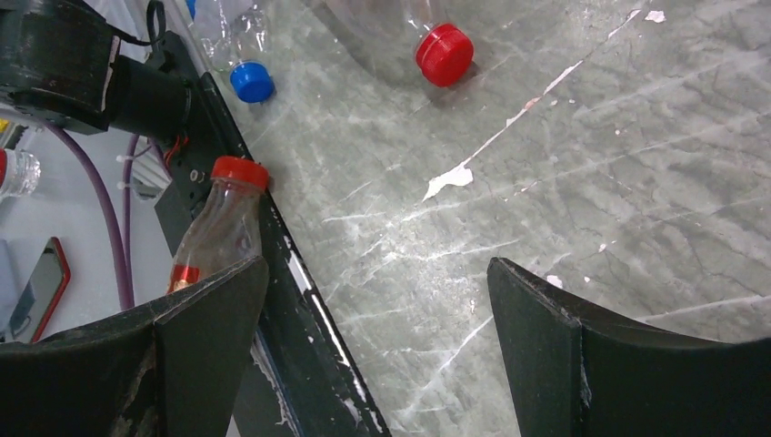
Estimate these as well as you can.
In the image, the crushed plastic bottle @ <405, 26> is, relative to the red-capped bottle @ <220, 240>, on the right.
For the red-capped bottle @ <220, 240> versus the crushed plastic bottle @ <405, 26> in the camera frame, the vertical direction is down.
